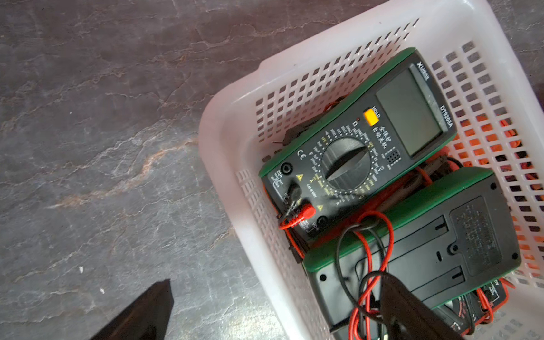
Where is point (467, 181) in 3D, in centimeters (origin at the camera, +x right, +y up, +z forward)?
(15.4, -0.8, 16.9)

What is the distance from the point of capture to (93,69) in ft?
0.759

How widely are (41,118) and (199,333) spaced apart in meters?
0.263

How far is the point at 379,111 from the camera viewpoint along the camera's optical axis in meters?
0.180

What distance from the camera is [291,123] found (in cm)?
23.3

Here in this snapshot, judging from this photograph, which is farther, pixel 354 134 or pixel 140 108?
pixel 140 108

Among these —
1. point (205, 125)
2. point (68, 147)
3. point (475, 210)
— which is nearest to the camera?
point (205, 125)

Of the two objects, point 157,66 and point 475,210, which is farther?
point 157,66

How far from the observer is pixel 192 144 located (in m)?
0.242

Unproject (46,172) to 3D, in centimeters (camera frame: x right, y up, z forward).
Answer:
(-22.6, -0.2, 22.1)

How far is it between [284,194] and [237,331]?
0.536 feet

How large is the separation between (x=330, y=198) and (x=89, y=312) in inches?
10.23

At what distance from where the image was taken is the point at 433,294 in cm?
16.9

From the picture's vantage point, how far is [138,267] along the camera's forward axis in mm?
229

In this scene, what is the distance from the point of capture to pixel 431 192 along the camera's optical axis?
0.175 metres

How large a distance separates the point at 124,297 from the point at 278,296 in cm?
18.1

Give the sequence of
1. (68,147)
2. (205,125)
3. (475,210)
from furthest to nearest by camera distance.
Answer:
(68,147) → (475,210) → (205,125)

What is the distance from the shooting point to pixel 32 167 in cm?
21.9

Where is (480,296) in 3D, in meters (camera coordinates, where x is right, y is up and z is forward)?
(0.214, -0.121, 0.221)

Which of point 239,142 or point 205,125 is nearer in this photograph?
point 205,125

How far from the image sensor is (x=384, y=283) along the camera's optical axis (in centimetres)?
9.4

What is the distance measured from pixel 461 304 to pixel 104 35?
1.521ft

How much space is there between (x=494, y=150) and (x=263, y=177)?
231mm
